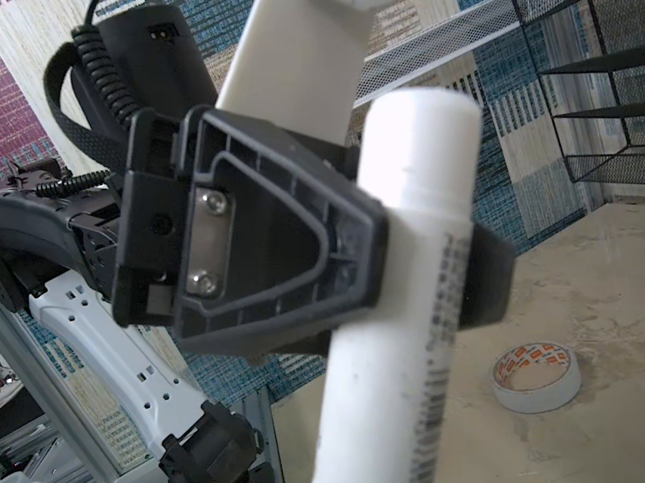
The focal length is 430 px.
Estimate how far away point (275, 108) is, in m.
0.151
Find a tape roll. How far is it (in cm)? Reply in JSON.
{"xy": [546, 378], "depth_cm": 48.4}
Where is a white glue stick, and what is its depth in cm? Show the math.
Location: (388, 354)
Edge pixels: (331, 340), (450, 358)
Apparent span = sqrt((450 - 331)^2 + (358 - 340)^2) = 120 px
Actual span ≈ 2.3 cm
Distance = focal length * actual span / apparent span = 430 * 2.3 / 120 = 8.2 cm
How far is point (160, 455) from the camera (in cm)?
40.7
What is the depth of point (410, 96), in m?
0.079
